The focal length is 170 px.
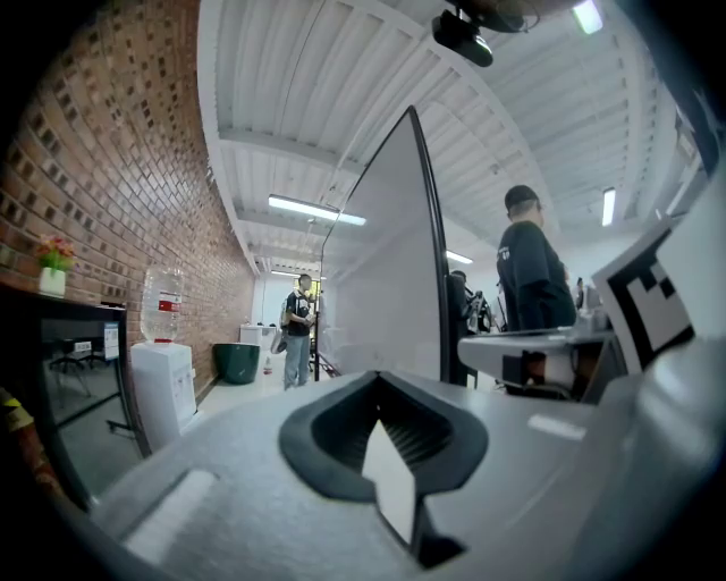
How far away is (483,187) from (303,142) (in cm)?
216.2

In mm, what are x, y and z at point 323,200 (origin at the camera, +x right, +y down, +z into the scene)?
(-613, -1206, 2164)

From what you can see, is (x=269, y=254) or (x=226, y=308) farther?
(x=269, y=254)

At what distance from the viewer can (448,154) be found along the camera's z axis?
4.593ft

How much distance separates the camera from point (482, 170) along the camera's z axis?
152.3cm

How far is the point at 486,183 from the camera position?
1693mm

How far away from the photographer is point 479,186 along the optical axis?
176.7 centimetres

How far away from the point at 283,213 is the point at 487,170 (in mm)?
2866

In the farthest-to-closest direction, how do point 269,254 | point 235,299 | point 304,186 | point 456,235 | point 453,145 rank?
point 269,254 > point 456,235 > point 235,299 > point 304,186 > point 453,145

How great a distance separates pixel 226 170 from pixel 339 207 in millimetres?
1537

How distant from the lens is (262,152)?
1148 mm

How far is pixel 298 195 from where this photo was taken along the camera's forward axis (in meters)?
2.03

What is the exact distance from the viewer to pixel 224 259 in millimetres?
1834

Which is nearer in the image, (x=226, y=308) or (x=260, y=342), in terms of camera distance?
(x=226, y=308)

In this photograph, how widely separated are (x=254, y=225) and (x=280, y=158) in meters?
1.62

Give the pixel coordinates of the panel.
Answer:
[386,271]

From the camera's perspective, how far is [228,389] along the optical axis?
1474mm

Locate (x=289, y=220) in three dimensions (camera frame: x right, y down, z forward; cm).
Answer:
(-129.2, -110.5, 256.5)
